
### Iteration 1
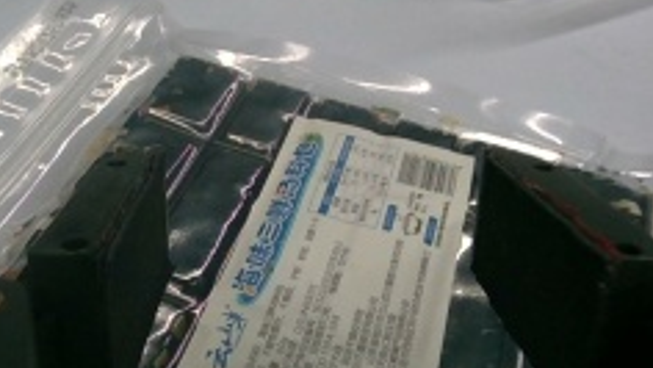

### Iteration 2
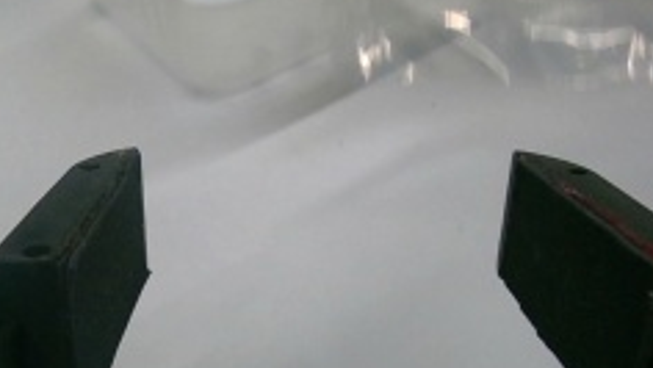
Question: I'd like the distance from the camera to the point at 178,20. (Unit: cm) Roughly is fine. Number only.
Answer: 23

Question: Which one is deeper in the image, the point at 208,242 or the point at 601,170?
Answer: point at 601,170

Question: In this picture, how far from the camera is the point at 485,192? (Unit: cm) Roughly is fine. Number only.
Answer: 24

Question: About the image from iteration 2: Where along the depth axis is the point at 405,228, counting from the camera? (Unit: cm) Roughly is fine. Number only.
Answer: 23

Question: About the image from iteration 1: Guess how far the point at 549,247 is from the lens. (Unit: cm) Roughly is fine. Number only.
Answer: 9

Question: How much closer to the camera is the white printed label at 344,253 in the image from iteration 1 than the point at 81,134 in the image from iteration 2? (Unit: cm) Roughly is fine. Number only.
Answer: 8

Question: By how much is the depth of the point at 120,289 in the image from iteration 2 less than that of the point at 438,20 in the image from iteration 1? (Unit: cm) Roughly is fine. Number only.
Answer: 19

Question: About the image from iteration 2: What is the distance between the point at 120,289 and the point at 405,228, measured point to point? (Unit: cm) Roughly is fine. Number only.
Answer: 16

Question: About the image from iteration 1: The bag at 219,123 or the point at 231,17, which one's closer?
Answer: bag at 219,123

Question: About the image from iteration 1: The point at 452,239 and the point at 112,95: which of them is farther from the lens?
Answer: point at 112,95

